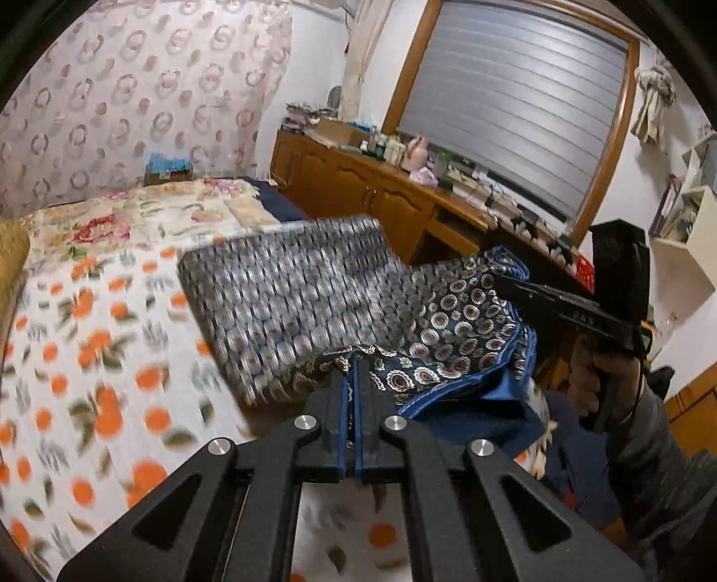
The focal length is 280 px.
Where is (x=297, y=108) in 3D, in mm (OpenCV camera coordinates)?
(-423, -1314, 1644)

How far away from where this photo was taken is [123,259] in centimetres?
24.0

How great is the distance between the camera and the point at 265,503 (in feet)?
0.15

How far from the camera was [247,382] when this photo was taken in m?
0.18

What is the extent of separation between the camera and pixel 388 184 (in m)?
1.36

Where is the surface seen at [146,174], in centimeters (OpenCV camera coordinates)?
(-133.6, -76.3, 126.8)

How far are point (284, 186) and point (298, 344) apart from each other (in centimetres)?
198.8

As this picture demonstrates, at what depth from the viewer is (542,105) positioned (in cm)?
101.3

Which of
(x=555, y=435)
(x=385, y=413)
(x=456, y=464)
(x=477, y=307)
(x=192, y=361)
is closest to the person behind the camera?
(x=456, y=464)

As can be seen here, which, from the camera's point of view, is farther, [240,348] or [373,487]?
[240,348]

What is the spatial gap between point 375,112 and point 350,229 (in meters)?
1.80

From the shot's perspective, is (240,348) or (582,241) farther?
(582,241)

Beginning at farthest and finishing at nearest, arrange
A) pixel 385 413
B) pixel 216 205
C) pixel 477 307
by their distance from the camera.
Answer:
pixel 216 205 → pixel 477 307 → pixel 385 413

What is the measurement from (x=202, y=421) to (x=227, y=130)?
2007 millimetres

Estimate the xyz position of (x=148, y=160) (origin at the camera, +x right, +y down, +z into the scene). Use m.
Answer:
(-1.351, -0.869, 1.274)

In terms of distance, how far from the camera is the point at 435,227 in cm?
125.4

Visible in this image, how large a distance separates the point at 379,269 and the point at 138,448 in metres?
0.32

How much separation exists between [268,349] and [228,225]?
0.82 m

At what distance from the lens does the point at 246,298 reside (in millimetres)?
237

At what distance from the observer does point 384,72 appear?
60.30 inches

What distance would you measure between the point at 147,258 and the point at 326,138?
165.2cm

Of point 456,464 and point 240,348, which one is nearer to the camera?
point 456,464

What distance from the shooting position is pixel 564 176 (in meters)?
1.08
